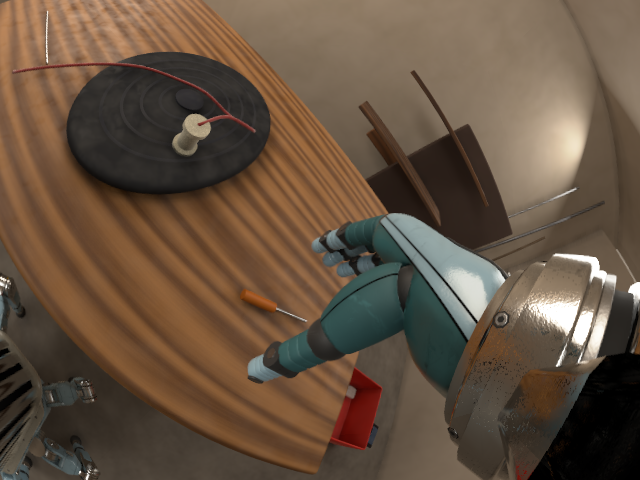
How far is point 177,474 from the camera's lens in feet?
1.811

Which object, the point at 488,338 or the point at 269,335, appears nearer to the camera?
the point at 488,338

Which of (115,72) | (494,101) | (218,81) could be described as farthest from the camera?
(494,101)

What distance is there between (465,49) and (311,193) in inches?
59.74

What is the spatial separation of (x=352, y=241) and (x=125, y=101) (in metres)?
0.428

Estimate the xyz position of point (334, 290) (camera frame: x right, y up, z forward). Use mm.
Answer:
(32, -110, 534)

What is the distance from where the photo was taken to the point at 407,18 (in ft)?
3.472

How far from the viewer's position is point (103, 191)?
0.815 feet

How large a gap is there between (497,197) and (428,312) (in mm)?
1774

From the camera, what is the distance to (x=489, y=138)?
1358 mm

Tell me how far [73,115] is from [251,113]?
37.5 cm

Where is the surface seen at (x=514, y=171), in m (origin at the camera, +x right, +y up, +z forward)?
(1.452, 0.511, 1.407)

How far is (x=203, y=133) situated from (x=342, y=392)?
0.530m

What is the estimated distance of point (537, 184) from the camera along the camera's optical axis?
4.494ft

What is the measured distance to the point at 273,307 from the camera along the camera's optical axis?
0.384m

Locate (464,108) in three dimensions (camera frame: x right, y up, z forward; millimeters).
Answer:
(971, 884, 1310)

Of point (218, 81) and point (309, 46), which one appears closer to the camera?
point (218, 81)

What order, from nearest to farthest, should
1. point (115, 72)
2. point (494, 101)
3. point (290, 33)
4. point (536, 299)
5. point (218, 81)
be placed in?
1. point (536, 299)
2. point (115, 72)
3. point (218, 81)
4. point (494, 101)
5. point (290, 33)

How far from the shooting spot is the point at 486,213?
1.463 m

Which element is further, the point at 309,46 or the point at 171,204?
the point at 309,46

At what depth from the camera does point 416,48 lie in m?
1.177

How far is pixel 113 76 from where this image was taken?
25.8 cm

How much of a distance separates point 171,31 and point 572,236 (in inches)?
115.46
